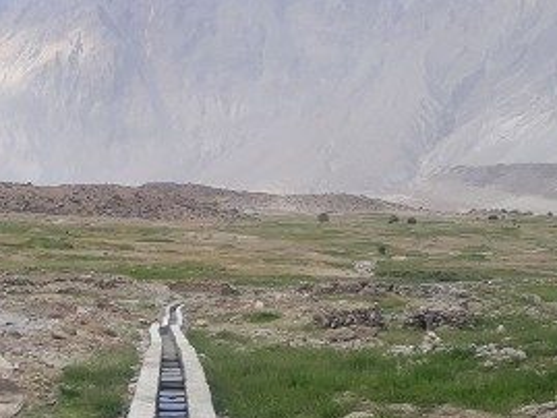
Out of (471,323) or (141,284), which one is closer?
(471,323)

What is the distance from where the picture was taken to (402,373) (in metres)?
27.0

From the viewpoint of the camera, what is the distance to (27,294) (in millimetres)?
62473

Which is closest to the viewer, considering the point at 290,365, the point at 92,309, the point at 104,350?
the point at 290,365

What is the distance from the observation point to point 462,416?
21.9 m

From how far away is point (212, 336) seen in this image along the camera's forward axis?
43.6 m

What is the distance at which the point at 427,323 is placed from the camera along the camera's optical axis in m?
41.3

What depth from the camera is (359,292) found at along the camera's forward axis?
2566 inches

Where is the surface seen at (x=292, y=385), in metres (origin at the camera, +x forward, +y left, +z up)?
(27.07, -0.36, -4.59)

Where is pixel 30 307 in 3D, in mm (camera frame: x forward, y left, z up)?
(54727, 13276, -5254)

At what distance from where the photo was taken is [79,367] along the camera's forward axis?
30.7 metres

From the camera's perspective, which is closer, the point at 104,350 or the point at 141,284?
the point at 104,350

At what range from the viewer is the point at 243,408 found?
24877 millimetres

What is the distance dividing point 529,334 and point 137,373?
41.0ft

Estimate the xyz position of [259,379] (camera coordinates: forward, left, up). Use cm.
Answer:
(2824, 52, -464)

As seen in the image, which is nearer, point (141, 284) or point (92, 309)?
point (92, 309)

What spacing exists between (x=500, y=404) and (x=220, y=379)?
9.45 meters

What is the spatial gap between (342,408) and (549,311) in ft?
92.5

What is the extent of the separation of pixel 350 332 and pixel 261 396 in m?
15.3

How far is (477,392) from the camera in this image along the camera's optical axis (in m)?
23.8

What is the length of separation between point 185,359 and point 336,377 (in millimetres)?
9015

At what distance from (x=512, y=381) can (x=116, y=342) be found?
2030cm

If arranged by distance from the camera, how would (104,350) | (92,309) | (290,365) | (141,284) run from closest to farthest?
1. (290,365)
2. (104,350)
3. (92,309)
4. (141,284)
